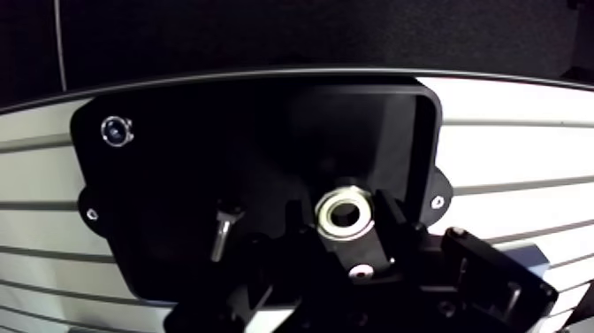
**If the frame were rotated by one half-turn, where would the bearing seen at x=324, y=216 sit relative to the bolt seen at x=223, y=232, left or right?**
left

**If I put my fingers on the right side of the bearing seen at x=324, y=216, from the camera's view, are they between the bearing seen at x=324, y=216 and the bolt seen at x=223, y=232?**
no

